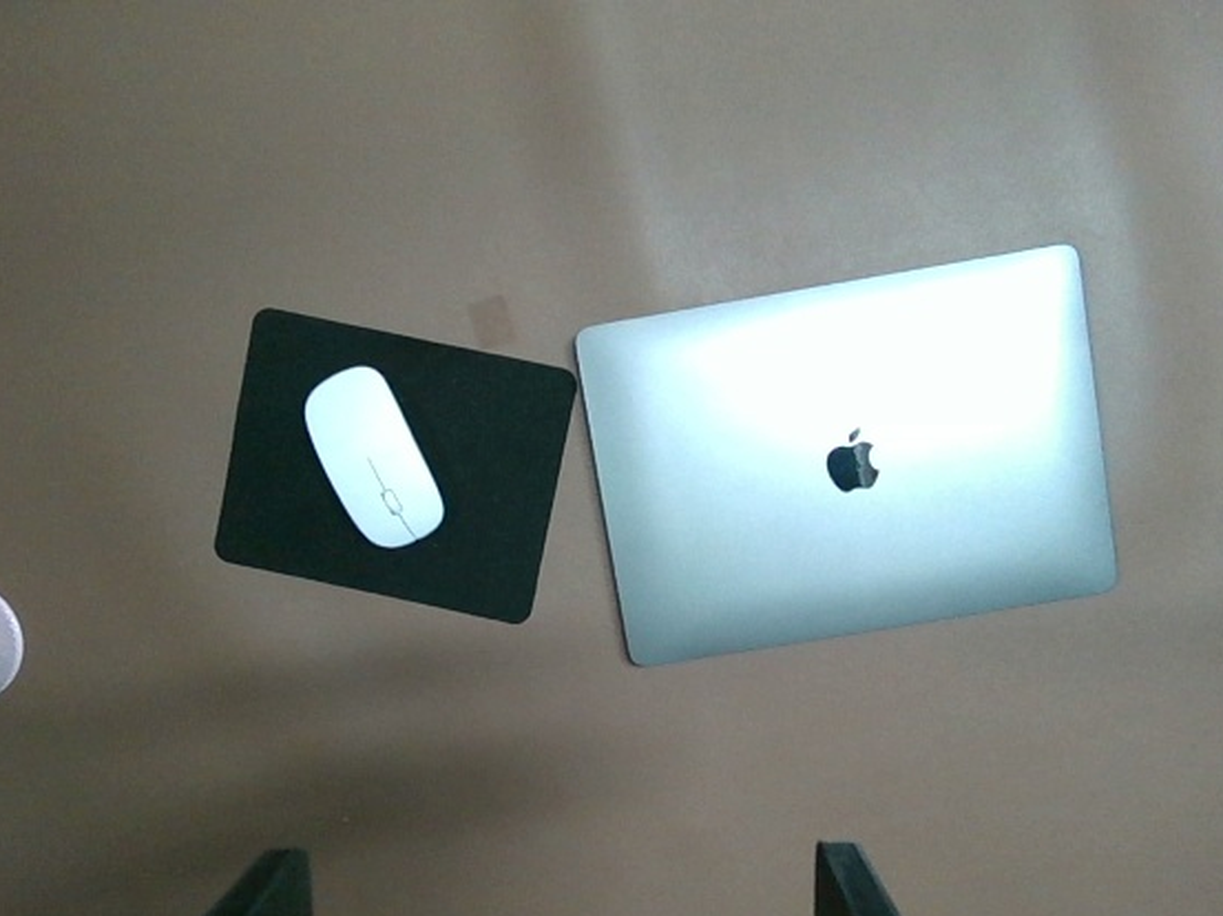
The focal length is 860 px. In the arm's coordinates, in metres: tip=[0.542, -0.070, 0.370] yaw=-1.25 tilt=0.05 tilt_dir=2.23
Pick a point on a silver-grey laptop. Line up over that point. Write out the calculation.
Silver-grey laptop: at (848, 456)
Spot straight below the gripper: (635, 577)
Offset right in the picture ≈ 0.130 m
Offset up in the picture ≈ 0.073 m
Picture right, in the arm's axes = (cos(yaw), sin(yaw)) = (cos(-1.25), sin(-1.25)) = (0.315, -0.949)
Picture up, in the arm's axes = (-sin(yaw), cos(yaw)) = (0.949, 0.315)
Move = offset right * picture right + offset up * picture up = 0.130 * (0.315, -0.949) + 0.073 * (0.949, 0.315) = (0.110, -0.100) m
New position = tip + move = (0.542, -0.070) + (0.110, -0.100) = (0.652, -0.170) m
Length of the move = sqrt(0.110^2 + (-0.100)^2) = 0.149 m
Lined up already (within 0.02 m)? 0.149 >= 0.02, so no
